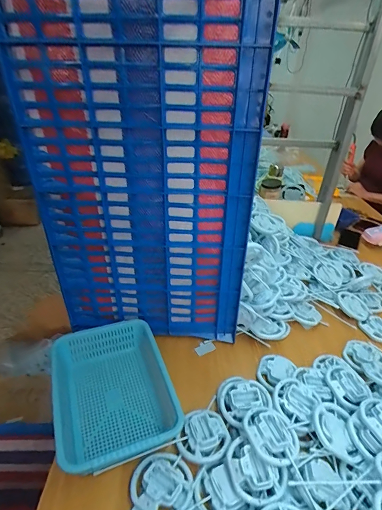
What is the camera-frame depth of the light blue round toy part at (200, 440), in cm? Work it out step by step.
Edges: (203, 409), (203, 465)
Real span parallel to the image plane ≈ 10.6 cm
Span in pixels = 465 − 409 = 56 px
Focal length ≈ 310 px
Depth = focal length × real span ÷ span in pixels = 310 × 10.6 ÷ 56 = 58.7 cm
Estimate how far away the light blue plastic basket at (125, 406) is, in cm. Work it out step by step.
Edges: (116, 322), (116, 466)
Real span parallel to the image plane ≈ 29.6 cm
Span in pixels = 466 − 322 = 144 px
Depth = focal length × real span ÷ span in pixels = 310 × 29.6 ÷ 144 = 63.7 cm
